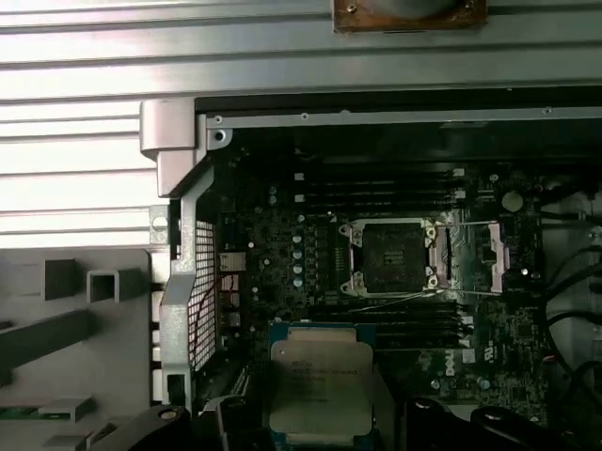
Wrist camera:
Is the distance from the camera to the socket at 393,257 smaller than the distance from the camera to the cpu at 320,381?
No.
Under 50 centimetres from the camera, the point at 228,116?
Yes.
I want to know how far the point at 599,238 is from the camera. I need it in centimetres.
About 36.0 centimetres.
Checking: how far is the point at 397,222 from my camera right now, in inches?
About 14.0 inches.
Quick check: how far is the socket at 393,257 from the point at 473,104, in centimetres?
About 17.5 centimetres.
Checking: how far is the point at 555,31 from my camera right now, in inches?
About 15.0 inches.
